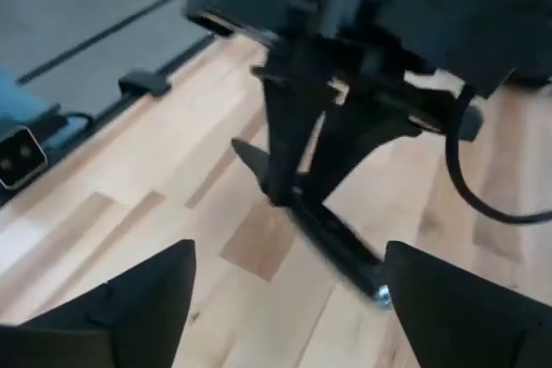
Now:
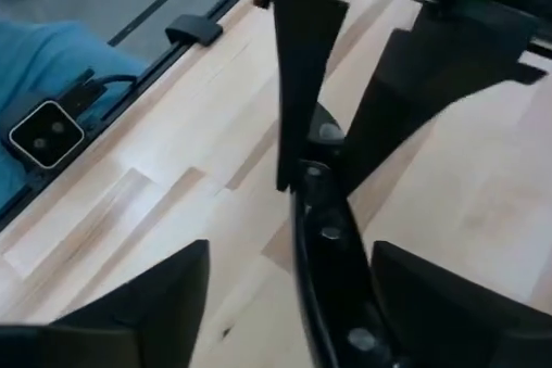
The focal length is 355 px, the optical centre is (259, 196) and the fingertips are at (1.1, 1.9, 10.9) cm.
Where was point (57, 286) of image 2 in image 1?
[16, 297]
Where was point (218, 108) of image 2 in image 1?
[173, 145]
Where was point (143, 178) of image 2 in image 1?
[107, 199]
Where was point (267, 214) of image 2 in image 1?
[221, 226]
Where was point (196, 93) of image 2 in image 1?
[151, 133]
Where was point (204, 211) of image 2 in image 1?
[167, 225]
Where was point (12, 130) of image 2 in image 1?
out of view
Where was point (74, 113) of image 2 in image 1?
[40, 140]
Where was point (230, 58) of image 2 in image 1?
[180, 107]
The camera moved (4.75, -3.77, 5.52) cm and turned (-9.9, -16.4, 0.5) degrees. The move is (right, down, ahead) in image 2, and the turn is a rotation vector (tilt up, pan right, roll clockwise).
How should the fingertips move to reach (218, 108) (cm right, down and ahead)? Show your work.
In image 1: (173, 145)
Lens distortion: small
With the camera's turn undone = (173, 145) rotated by (9.9, 16.4, -0.5) degrees = (274, 82)
Disparity in x = 274 − 218 = 56 px
Pixels from centre = 274 − 259 = 15 px
Depth = (focal length × move right − pixels from centre × move ahead) / disparity = (355 × 4.75 − 15 × 5.52) / 56 = (1686.25 − 82.8) / 56 = 1603.45 / 56 = 28.6 cm
Right of the camera = (x − centre x) × depth / focal length = (218 − 259) × 28.6 / 355 = -3.3 cm
Down from the camera = (y − centre y) × depth / focal length = (108 − 196) × 28.6 / 355 = -7.1 cm
Offset = (right, down, depth) − fingertips = (-3.3, -7.1, 28.6) − (1.1, 1.9, 10.9) = (-4.4, -9.0, 17.7) cm
Is that point where the fingertips would close? no
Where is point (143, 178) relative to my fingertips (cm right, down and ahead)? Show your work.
In image 1: (107, 199)
Lens distortion: small
With the camera's turn undone = (107, 199) rotated by (9.9, 16.4, -0.5) degrees = (216, 140)
Disparity in x = 216 − 143 = 73 px
Pixels from centre = 216 − 259 = -43 px
Depth = (focal length × move right − pixels from centre × move ahead) / disparity = (355 × 4.75 − (-43) × 5.52) / 73 = (1686.25 − (-237.36)) / 73 = 1923.61 / 73 = 26.4 cm
Right of the camera = (x − centre x) × depth / focal length = (143 − 259) × 26.4 / 355 = -8.6 cm
Down from the camera = (y − centre y) × depth / focal length = (178 − 196) × 26.4 / 355 = -1.3 cm
Offset = (right, down, depth) − fingertips = (-8.6, -1.3, 26.4) − (1.1, 1.9, 10.9) = (-9.7, -3.2, 15.5) cm
Is that point where the fingertips would close? no
